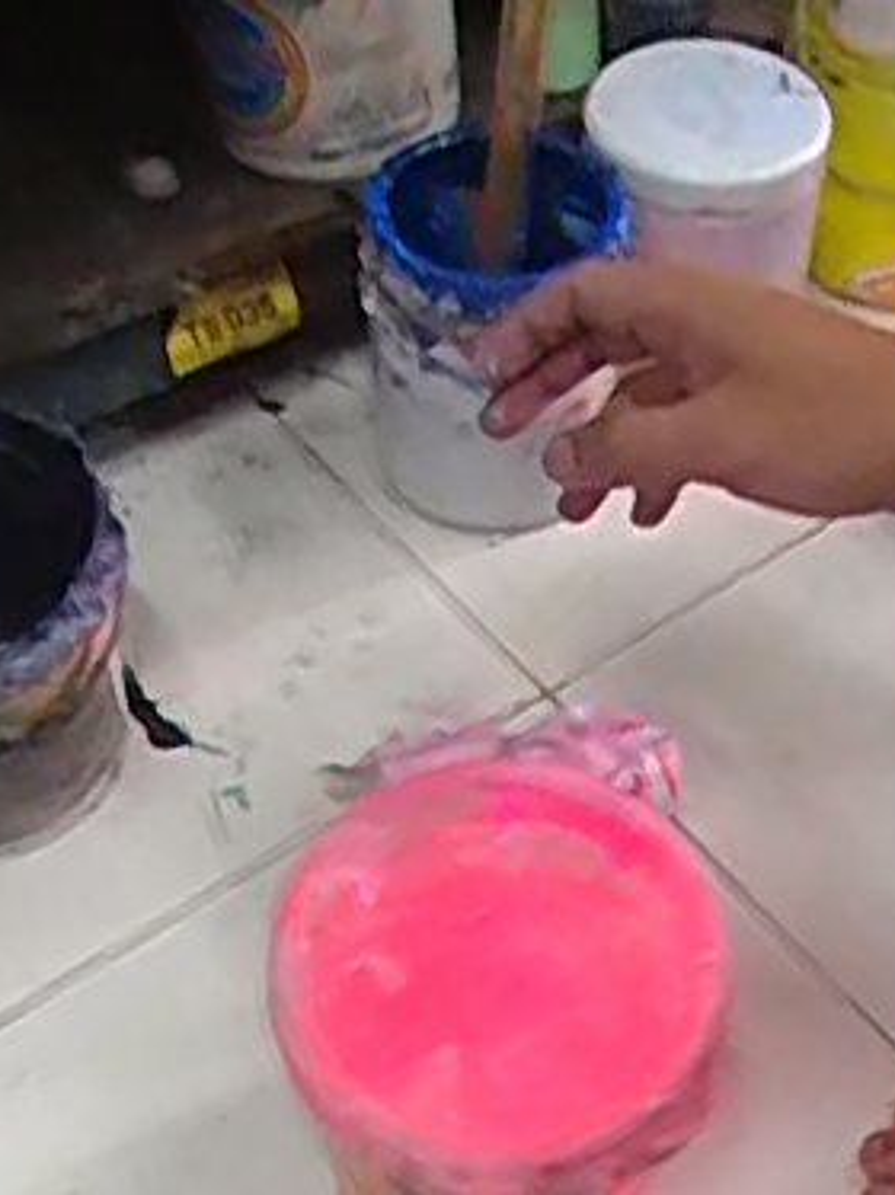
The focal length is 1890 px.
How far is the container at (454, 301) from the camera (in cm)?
76.4
